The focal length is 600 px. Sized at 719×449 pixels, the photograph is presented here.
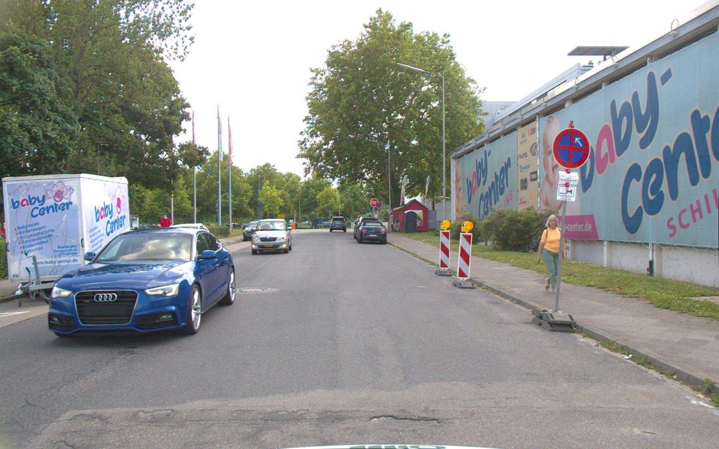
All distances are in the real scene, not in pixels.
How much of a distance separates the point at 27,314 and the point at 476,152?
39.1 meters

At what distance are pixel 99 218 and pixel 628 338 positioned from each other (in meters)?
11.0

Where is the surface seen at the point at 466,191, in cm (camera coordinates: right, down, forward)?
(836, -231, 5017)

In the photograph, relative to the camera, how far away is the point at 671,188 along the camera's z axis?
1975cm

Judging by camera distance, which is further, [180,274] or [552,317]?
[552,317]

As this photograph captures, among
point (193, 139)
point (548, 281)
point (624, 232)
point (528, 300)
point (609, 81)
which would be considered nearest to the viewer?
point (528, 300)

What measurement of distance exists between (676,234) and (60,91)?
96.9ft

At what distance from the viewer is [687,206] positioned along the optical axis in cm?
1892

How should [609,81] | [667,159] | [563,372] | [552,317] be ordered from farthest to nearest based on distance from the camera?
[609,81] > [667,159] > [552,317] > [563,372]

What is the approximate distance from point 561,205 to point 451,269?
13.8 metres

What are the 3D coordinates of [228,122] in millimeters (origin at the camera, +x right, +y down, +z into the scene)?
(-14514, -9912, 64185)

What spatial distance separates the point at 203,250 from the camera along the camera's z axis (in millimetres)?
9395

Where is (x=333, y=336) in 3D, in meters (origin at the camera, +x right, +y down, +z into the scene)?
(-0.42, 1.44, 7.88)

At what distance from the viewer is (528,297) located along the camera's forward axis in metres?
11.7

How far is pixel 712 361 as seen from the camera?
6475mm

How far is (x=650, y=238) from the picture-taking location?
827 inches

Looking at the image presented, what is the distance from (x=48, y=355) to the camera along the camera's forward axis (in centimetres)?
706

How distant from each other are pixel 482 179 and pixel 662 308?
115ft

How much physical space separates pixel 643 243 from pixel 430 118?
4314 cm

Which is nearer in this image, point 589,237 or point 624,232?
point 624,232

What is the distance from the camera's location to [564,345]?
25.0ft

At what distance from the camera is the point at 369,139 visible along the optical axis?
66.6m
